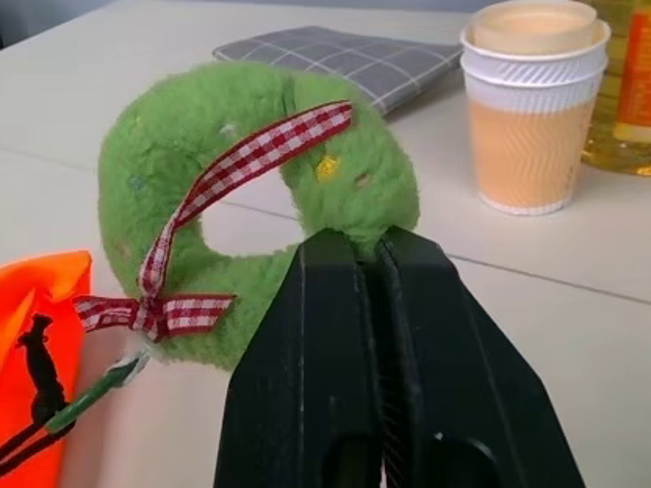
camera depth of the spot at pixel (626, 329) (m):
0.27
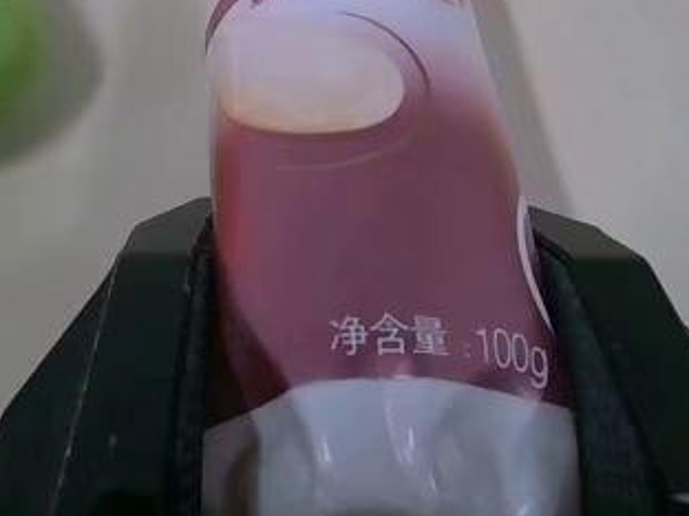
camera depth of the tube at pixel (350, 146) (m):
0.08
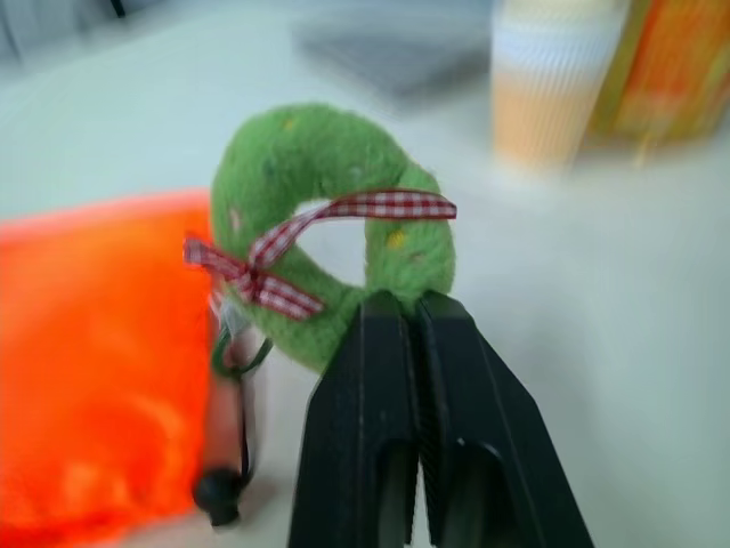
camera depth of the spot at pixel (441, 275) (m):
0.10
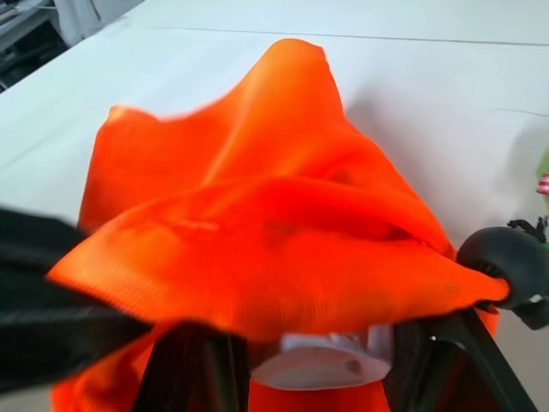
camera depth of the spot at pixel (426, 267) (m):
0.06
